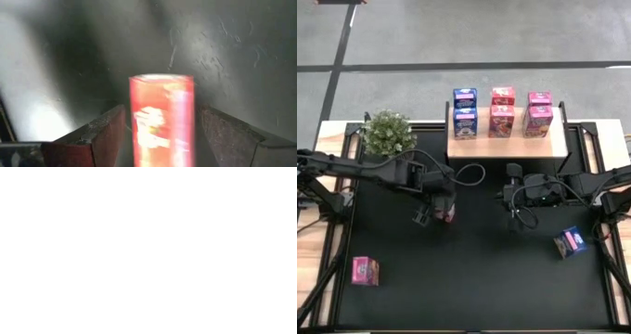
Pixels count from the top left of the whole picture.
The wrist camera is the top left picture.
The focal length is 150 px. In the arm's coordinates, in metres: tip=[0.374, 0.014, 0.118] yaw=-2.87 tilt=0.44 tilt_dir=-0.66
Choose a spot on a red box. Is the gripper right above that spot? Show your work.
Red box: pixel (161, 119)
Where the gripper would land: (163, 110)
Gap right in the image ~ 0.000 m
Gap up in the image ~ -0.005 m
Image right, in the arm's axes = (cos(yaw), sin(yaw)) = (cos(-2.87), sin(-2.87)) = (-0.963, -0.268)
Image up, in the arm's axes = (-sin(yaw), cos(yaw)) = (0.268, -0.963)
Move = gap right * image right + gap up * image up = 0.000 * (-0.963, -0.268) + (-0.005) * (0.268, -0.963) = (-0.001, 0.005) m
New position = tip + move = (0.374, 0.014) + (-0.001, 0.005) = (0.373, 0.019) m
Length of the move = sqrt((-0.001)**2 + 0.005**2) = 0.005 m
Lined up (within 0.02 m)? 0.005 < 0.02, so yes
